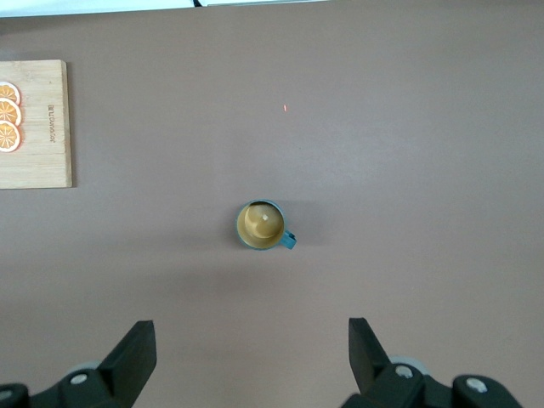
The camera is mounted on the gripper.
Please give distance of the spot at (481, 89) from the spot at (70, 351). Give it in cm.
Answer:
93.1
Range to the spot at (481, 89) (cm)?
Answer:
59.3
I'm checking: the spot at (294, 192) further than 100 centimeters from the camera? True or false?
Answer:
false
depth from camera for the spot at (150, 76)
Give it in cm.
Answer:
61.6
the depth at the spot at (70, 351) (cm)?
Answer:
64.9
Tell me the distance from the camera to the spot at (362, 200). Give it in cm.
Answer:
61.2
